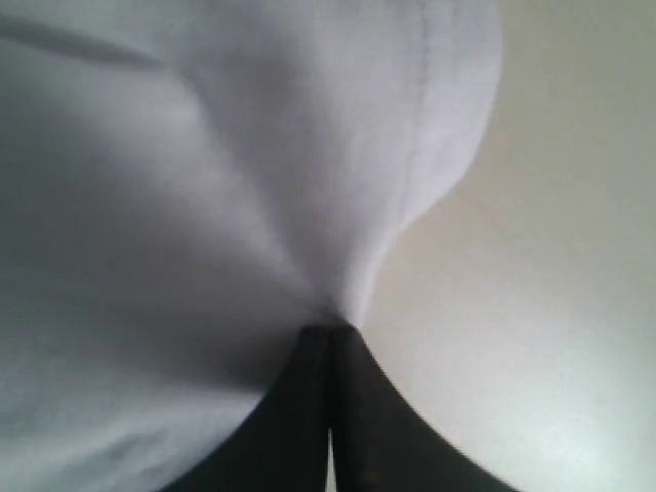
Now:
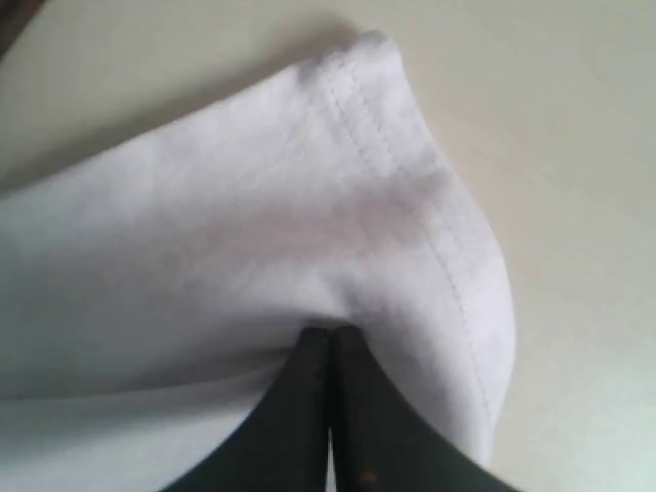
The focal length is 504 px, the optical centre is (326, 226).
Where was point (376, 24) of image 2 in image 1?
out of view
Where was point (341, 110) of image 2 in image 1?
out of view
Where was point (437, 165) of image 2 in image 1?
out of view
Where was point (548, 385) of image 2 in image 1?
out of view
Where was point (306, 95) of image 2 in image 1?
out of view
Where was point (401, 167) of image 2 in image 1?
out of view
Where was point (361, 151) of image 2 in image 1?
out of view
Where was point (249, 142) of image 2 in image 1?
out of view
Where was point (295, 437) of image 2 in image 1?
on the gripper
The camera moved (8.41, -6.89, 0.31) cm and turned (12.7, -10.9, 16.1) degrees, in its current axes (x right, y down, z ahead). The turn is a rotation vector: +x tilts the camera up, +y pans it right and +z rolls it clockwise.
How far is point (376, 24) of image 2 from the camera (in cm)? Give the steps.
Same point in image 1: out of view, so can't triangulate
Estimated depth ~ 12.7 cm
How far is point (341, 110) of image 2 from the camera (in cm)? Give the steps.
Same point in image 1: out of view, so can't triangulate
Estimated depth ~ 11.9 cm
